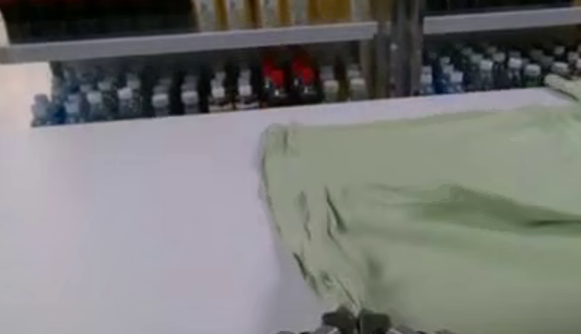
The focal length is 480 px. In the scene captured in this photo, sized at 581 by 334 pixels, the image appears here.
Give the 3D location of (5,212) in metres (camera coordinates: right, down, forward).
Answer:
(-0.216, 0.035, 0.379)

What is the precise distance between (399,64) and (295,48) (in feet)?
1.114

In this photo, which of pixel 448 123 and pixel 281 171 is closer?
pixel 281 171

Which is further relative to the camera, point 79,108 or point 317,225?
point 79,108

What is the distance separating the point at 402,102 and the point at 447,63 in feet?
2.966

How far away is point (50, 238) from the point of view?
0.346m

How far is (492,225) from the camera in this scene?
1.020ft

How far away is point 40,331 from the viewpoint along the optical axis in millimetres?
269

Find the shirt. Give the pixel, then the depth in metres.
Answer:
[545, 219], 0.309 metres

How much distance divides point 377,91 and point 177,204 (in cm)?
94.8

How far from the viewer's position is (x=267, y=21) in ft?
3.825

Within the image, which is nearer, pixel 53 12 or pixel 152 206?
pixel 152 206

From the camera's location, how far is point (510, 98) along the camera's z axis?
512mm

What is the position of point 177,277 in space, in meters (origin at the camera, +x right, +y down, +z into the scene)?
(-0.069, 0.069, 0.299)

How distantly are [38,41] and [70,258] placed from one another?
0.992m

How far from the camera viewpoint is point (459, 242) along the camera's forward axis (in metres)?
0.297

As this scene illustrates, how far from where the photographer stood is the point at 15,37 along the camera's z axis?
3.795ft

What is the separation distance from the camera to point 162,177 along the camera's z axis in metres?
0.410
